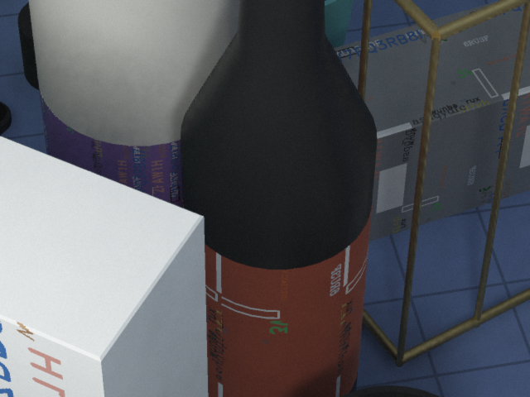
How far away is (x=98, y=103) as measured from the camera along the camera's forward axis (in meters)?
0.70

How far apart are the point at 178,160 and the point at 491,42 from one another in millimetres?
216

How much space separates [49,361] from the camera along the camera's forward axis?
0.51 m

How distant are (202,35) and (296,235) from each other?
0.286ft

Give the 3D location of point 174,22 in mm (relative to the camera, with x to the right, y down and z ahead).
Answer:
(-35, -67, 672)

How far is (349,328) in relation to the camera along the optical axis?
73.7 cm

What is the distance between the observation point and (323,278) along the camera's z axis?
2.278 ft

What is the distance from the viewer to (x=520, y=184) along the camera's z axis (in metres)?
0.91

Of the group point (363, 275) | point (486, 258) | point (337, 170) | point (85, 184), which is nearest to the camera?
point (85, 184)

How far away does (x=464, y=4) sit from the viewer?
100.7 cm

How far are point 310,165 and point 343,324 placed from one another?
0.10m

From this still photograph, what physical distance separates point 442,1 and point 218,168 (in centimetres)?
38.4

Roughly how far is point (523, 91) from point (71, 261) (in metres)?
0.39

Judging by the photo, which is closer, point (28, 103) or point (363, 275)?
point (363, 275)

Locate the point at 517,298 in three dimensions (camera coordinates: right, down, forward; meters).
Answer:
(0.123, 0.049, 0.859)

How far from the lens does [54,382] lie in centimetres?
51.5

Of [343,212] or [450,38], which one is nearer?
[343,212]

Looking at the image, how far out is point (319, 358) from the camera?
734 millimetres

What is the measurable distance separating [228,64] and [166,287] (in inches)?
5.77

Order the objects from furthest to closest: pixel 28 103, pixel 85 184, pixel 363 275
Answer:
pixel 28 103, pixel 363 275, pixel 85 184

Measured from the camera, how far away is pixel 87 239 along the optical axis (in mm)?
523

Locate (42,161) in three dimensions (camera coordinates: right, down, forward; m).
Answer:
(-0.068, -0.011, 0.543)
